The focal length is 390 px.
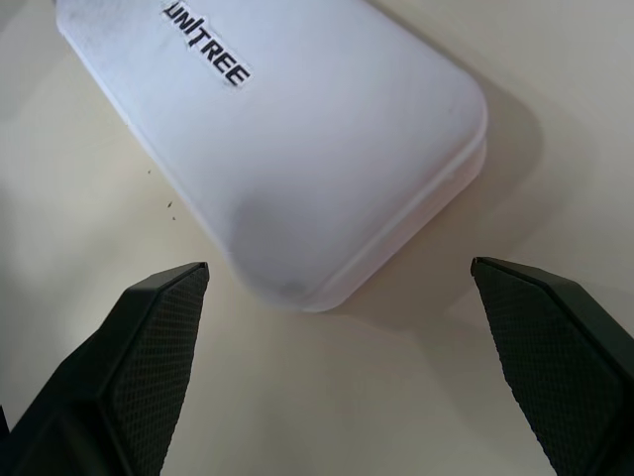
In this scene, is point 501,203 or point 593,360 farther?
point 501,203

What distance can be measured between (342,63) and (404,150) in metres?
0.04

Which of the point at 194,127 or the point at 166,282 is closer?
the point at 166,282

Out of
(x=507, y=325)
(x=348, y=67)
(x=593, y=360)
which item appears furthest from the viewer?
(x=348, y=67)

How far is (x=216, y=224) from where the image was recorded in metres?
0.11

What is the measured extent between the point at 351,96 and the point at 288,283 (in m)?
0.06

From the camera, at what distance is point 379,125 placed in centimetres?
10.9

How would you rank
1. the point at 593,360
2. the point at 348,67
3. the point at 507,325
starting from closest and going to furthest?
1. the point at 593,360
2. the point at 507,325
3. the point at 348,67

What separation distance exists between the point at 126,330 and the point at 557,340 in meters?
0.07

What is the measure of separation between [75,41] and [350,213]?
5.72 inches

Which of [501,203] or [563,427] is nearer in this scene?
[563,427]

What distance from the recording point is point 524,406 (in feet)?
0.25

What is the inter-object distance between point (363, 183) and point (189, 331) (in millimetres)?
57

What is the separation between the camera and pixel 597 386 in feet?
0.19

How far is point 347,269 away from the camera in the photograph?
103 mm

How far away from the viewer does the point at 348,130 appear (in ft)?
0.35

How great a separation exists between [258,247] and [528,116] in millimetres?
93

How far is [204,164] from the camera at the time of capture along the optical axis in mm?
123

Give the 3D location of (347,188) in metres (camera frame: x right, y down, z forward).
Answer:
(0.009, -0.013, 0.104)

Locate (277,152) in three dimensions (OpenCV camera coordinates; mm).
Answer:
(-9, -24, 109)

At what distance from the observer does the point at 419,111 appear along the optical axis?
10.6 centimetres

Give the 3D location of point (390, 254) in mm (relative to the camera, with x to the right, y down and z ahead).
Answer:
(23, 5, 116)

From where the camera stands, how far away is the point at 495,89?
0.416ft
